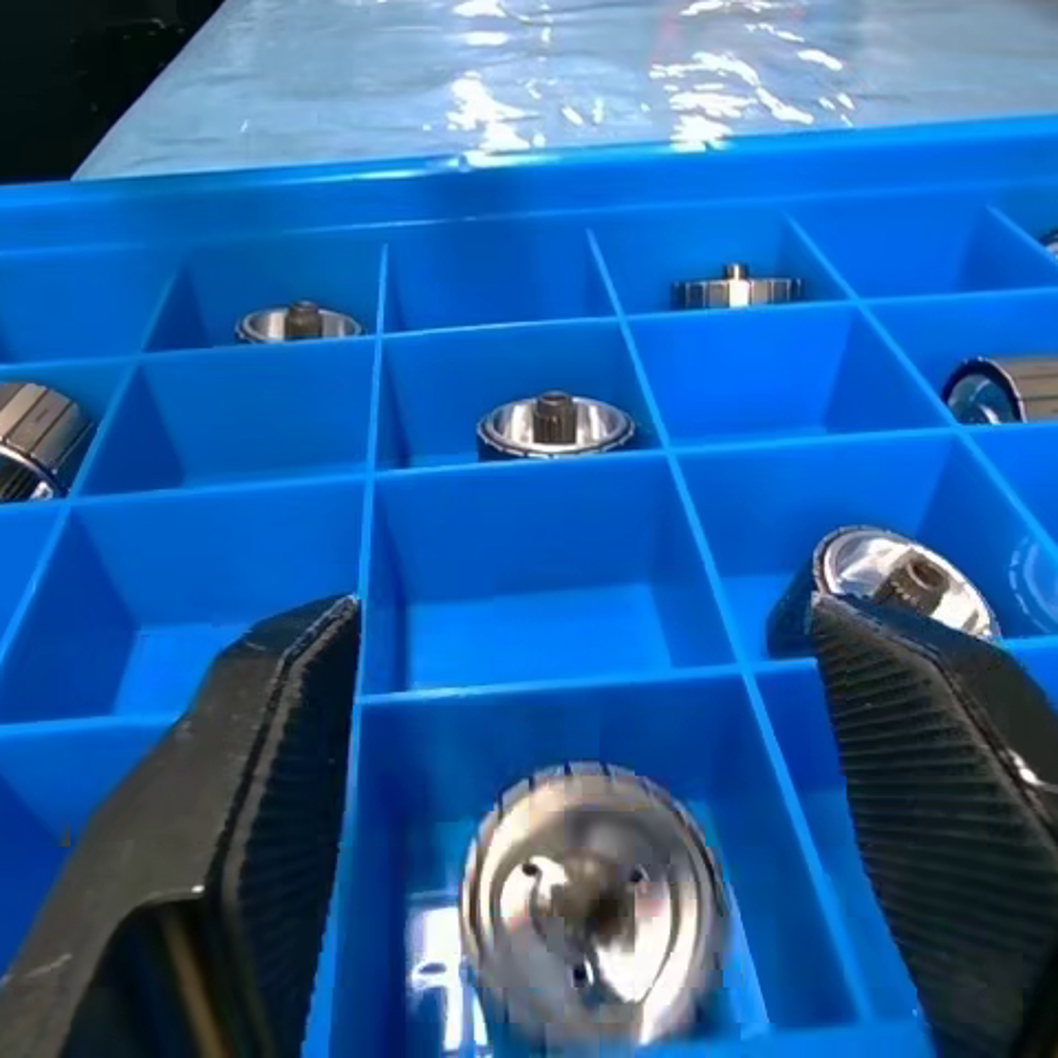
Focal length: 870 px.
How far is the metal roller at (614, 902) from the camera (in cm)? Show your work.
Real size ≈ 3.4 cm
Edges: (460, 915), (724, 893)
Apparent size = √((724 − 460)² + (915 − 893)²) = 265 px
Distance = focal length × real size / apparent size = 870 × 3.4 / 265 = 11.2 cm
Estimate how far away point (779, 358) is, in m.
0.197
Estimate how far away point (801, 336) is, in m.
0.194
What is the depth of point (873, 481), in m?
0.163
